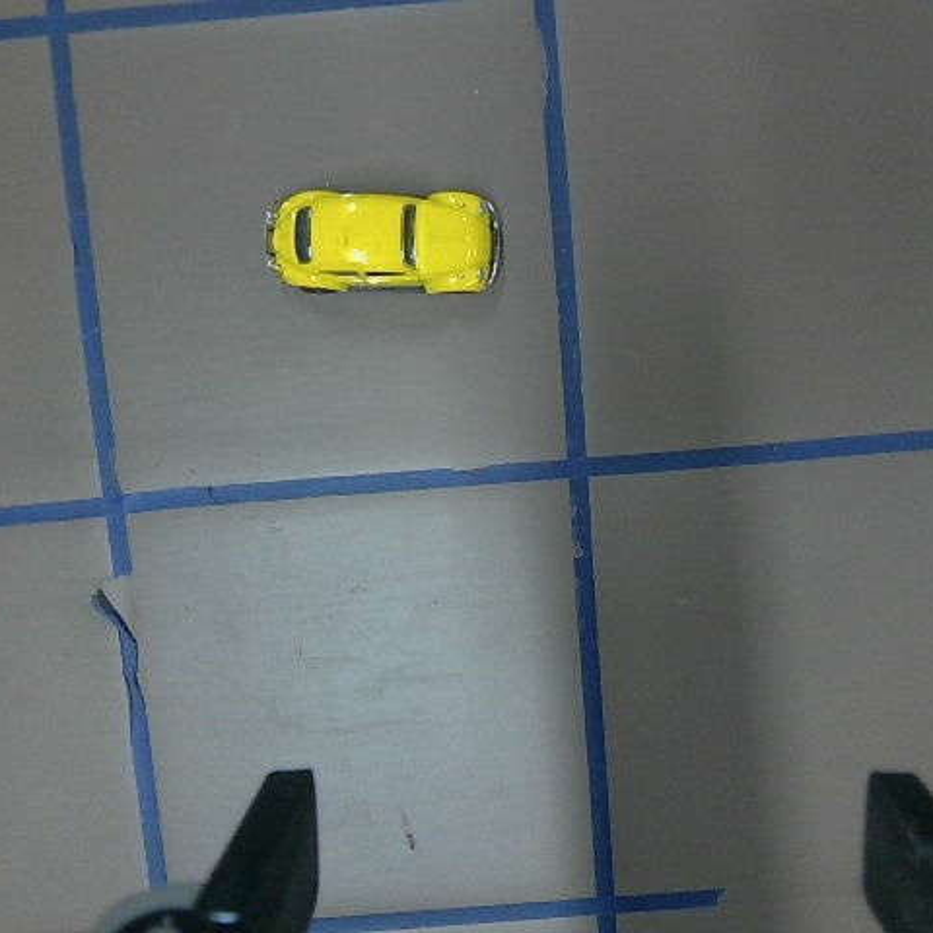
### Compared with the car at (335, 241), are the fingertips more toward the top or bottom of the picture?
bottom

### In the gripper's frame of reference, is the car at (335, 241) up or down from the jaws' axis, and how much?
0.137 metres up

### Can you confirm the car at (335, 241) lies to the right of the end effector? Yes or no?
no

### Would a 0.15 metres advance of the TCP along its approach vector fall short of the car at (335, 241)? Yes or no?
yes

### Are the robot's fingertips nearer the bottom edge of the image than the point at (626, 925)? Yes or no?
no

